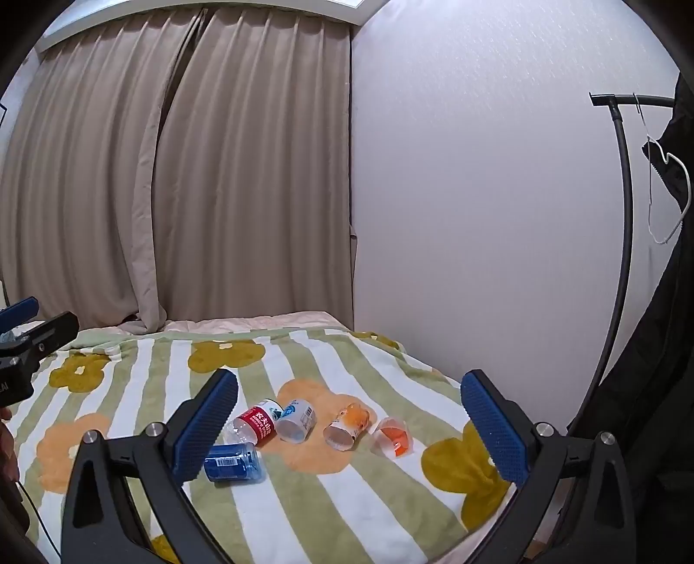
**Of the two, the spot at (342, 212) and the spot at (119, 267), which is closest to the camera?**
spot at (119, 267)

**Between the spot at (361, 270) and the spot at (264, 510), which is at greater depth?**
spot at (361, 270)

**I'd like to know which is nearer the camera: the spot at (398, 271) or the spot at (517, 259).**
spot at (517, 259)

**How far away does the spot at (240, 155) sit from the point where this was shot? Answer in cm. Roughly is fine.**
105

